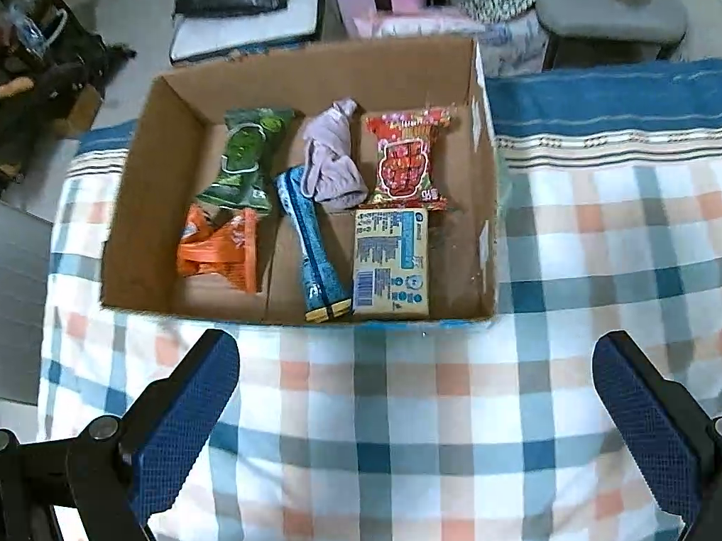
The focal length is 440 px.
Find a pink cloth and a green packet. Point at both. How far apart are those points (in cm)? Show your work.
Pink cloth: at (332, 180), depth ≈ 39.7 cm
Green packet: at (241, 184), depth ≈ 40.2 cm
Offset across the image ≈ 9.2 cm
Depth offset = 40.2 − 39.7 = 0.5 cm
Distance = √(offset across the image² + depth offset²) = √(9.2² + 0.5²) = 9.2 cm
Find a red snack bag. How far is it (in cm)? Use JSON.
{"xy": [403, 135], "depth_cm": 41.6}
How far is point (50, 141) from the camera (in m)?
1.486
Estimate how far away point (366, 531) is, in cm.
30.5
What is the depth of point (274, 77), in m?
0.412
